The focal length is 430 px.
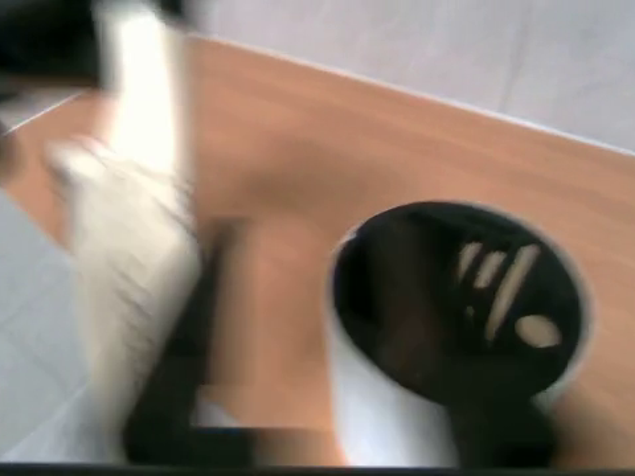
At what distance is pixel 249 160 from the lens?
0.685 meters

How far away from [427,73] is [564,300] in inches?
21.86

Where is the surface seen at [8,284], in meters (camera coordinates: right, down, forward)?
(-0.724, 0.110, 0.948)

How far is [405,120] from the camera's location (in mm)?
708

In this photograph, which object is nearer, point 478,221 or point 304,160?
point 478,221

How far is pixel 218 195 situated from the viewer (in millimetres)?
631

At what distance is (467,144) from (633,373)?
358 millimetres

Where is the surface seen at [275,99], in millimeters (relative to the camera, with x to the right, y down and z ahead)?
(-81, -264, 816)

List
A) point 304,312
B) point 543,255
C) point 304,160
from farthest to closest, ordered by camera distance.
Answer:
point 304,160, point 304,312, point 543,255

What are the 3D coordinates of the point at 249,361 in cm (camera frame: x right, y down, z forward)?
(-7.0, 12.6, 43.6)

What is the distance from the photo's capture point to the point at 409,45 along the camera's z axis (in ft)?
2.310

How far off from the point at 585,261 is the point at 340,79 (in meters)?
0.540

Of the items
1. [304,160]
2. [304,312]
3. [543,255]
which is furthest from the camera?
[304,160]

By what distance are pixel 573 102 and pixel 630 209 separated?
165mm

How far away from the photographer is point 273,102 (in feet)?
2.652

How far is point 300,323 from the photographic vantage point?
0.461 m

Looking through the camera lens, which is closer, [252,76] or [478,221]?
[478,221]

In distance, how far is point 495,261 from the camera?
281 mm

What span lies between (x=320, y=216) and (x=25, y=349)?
93.4cm

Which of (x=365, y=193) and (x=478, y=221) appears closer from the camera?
(x=478, y=221)

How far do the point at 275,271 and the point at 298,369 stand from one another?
0.430 ft

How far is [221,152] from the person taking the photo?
711mm

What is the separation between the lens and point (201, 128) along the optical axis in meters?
0.777
